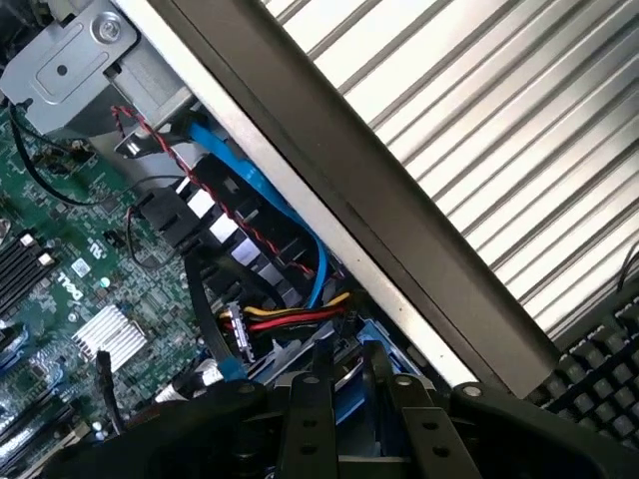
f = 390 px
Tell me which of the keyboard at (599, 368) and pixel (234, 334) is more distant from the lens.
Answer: the keyboard at (599, 368)
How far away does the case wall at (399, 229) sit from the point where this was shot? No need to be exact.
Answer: about 7 inches
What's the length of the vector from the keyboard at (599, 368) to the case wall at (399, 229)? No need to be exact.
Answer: about 10 inches
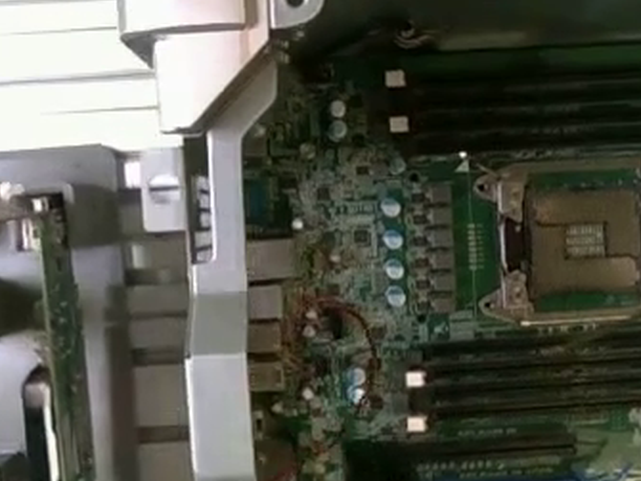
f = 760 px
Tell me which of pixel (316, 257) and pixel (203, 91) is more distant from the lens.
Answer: pixel (316, 257)
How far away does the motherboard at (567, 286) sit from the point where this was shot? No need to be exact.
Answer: about 14 inches
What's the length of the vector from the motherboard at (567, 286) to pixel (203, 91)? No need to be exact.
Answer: about 9 inches
